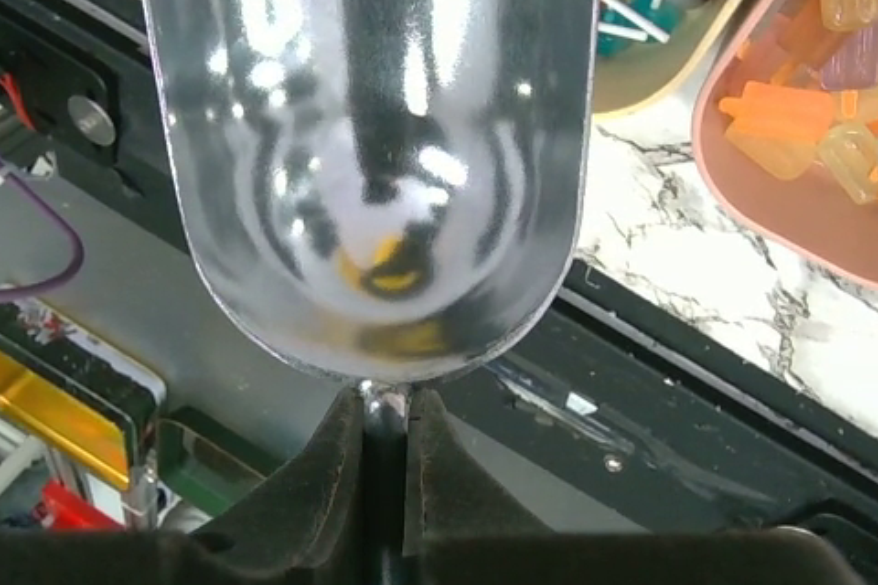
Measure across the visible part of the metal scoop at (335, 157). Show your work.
True span ≈ 5.6 cm
Edges: (171, 157), (584, 157)
Span in the image = 584 − 171 = 413 px
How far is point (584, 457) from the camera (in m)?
0.406
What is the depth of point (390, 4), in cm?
8.2
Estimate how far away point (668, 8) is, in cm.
20.3
